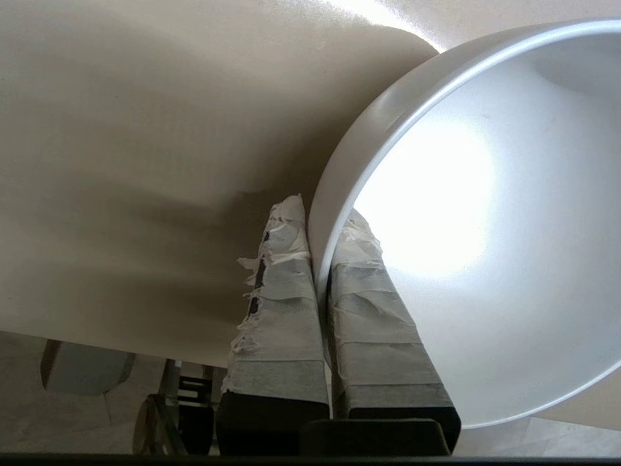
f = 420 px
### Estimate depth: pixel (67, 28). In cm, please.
Approx. 11.6 centimetres.

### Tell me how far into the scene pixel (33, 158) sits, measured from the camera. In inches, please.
Approx. 5.1 inches.

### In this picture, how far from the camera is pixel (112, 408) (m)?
Approx. 1.279 metres.

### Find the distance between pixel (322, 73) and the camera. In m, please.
Approx. 0.145 metres.

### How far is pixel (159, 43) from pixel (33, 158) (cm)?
Approx. 5.5 centimetres.

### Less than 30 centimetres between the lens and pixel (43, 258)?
Yes.

